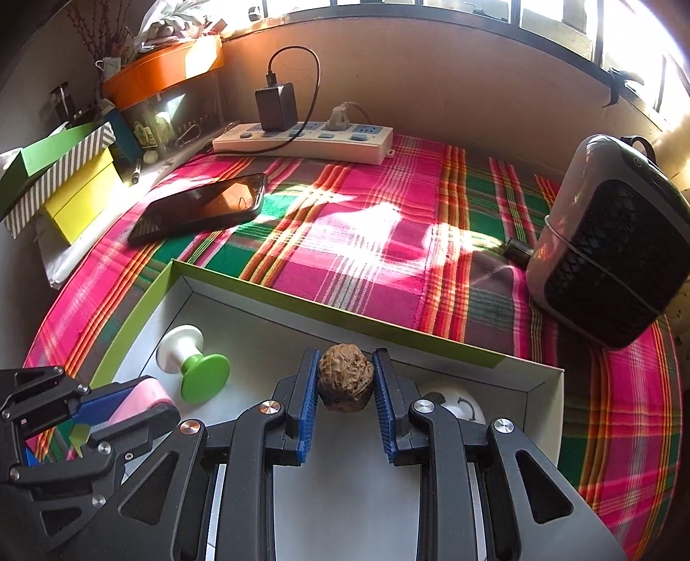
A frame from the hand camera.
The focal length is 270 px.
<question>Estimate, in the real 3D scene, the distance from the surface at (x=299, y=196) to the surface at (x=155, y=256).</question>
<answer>15.2 cm</answer>
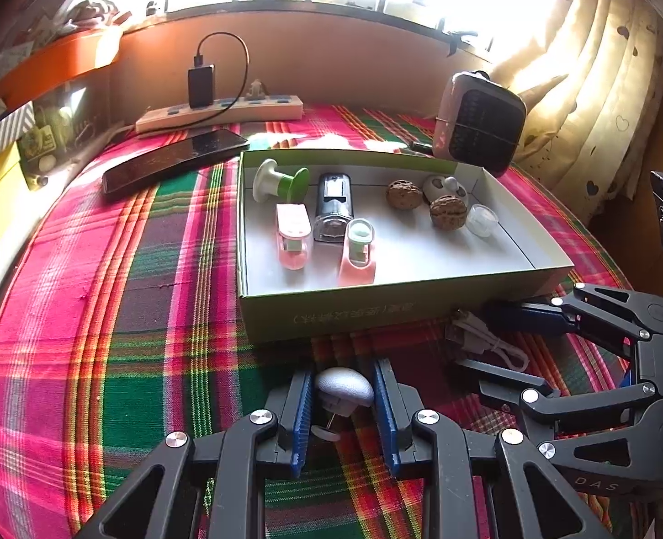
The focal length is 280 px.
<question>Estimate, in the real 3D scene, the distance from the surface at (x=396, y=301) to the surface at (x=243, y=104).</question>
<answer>37.0 cm</answer>
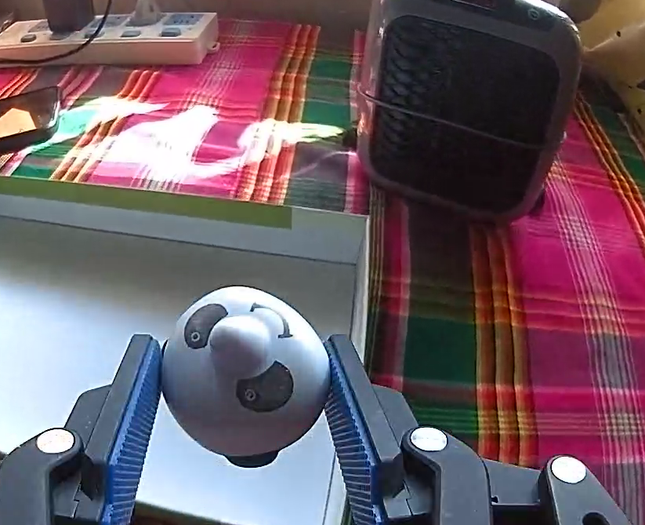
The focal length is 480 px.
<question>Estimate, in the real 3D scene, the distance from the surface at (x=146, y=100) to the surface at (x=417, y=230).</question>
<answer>23.5 cm</answer>
